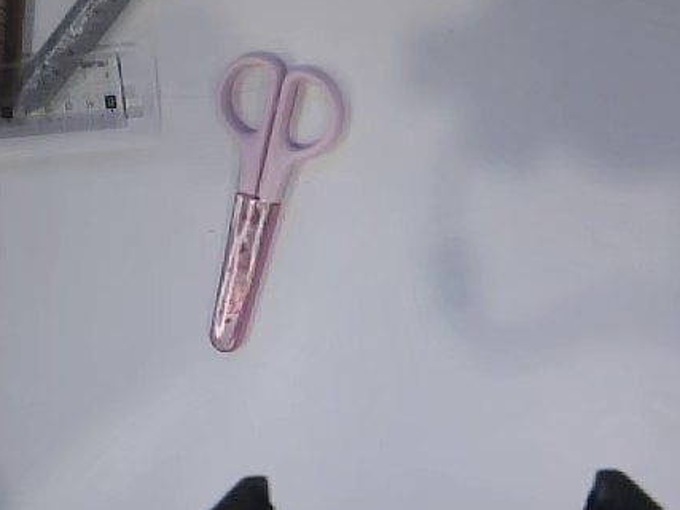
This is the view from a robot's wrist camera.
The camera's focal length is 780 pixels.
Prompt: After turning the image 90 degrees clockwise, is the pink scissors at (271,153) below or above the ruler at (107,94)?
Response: below

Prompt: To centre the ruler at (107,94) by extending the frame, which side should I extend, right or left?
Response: left

